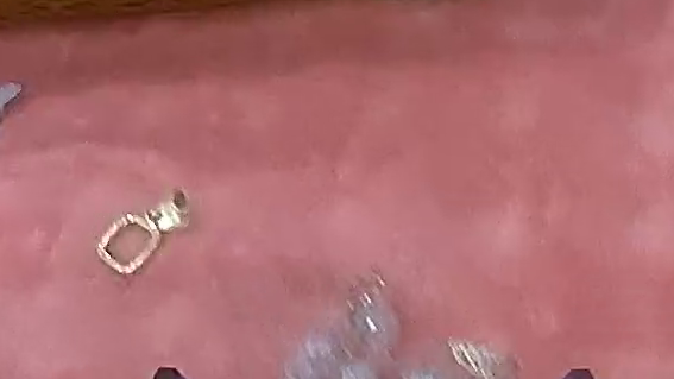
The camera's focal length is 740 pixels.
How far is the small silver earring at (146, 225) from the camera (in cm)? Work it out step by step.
Real size ≈ 2.7 cm
Opposite edges: (106, 266), (181, 191)
Apparent size = √((181 − 106)² + (266 − 191)²) = 106 px
Depth = focal length × real size / apparent size = 740 × 2.7 / 106 = 18.8 cm
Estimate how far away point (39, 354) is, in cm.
16.1
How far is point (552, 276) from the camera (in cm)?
15.4
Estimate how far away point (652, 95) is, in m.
0.182
